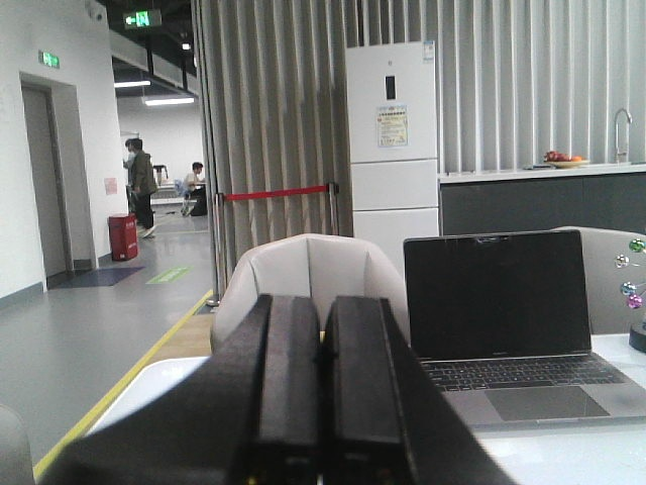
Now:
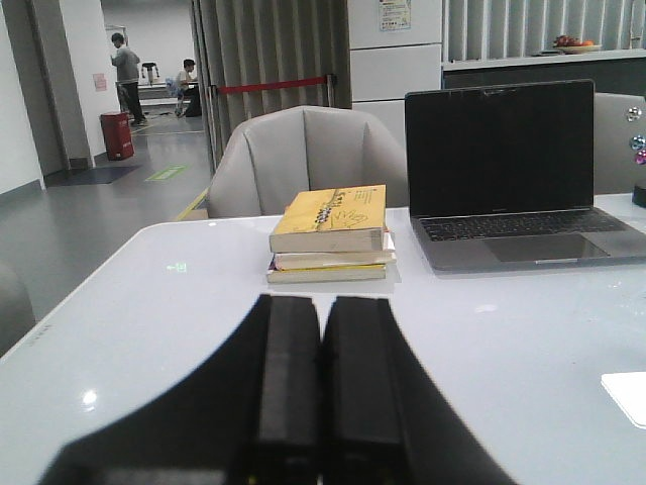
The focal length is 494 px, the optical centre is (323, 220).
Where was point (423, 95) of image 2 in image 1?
[420, 241]
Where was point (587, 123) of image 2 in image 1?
[578, 270]
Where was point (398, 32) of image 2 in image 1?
[396, 148]
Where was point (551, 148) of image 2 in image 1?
[545, 293]
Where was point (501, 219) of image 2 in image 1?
[501, 365]
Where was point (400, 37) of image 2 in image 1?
[398, 153]
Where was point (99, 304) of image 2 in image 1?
hidden
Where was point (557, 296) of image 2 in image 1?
[561, 465]
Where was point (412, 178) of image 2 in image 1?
[412, 318]
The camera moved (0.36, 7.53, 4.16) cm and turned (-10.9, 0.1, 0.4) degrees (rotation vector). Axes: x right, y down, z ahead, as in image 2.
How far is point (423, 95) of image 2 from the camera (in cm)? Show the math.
Same point in image 1: (420, 241)
Lens distortion: small
Corrected for the turn = (420, 241) rotated by (10.9, -0.1, -0.4) degrees = (420, 146)
Disparity in y = 146 - 95 = 51 px
Pixels from centre = 146 - 220 = -74 px
Depth = (focal length * move down - pixels from centre * move ahead) / disparity = (494 * 7.53 - (-74) * 4.16) / 51 = (3719.82 - (-307.84)) / 51 = 4027.66 / 51 = 79.0 cm
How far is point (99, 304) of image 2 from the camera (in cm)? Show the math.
Same point in image 1: hidden, so can't triangulate
Depth by eye ≈ 62.0 cm
